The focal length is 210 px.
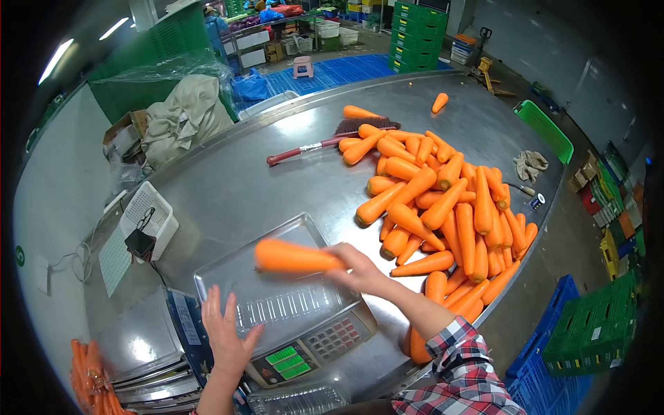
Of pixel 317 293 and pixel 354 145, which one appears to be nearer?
pixel 317 293

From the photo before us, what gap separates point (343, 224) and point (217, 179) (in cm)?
50.9

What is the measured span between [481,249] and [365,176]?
0.43 m

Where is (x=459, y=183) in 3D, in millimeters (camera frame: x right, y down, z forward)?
(328, -73, 488)

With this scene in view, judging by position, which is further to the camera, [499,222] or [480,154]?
[480,154]

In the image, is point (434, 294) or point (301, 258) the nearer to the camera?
point (301, 258)

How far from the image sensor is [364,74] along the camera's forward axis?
7.290 feet

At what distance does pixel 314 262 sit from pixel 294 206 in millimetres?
312

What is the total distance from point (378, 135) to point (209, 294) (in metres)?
0.66

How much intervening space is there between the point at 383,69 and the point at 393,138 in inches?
91.67

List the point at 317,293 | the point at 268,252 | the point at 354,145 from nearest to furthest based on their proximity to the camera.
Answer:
1. the point at 268,252
2. the point at 317,293
3. the point at 354,145

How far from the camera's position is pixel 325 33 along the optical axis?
107.97 inches

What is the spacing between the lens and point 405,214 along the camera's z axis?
0.52m

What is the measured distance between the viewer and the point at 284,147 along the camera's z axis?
2.527 feet

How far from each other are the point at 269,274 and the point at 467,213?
19.88 inches

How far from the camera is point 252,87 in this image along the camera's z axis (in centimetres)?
185.5

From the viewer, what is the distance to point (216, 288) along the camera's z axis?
11.25 inches

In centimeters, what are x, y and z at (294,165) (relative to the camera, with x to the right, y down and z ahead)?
(-14.3, -16.0, 72.0)

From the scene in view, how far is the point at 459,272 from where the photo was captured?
1.612 ft

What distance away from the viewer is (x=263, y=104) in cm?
173.4

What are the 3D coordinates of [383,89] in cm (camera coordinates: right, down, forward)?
(25.5, -63.9, 96.3)

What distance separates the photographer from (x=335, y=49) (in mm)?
3109

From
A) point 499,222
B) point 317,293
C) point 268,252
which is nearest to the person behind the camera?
point 268,252
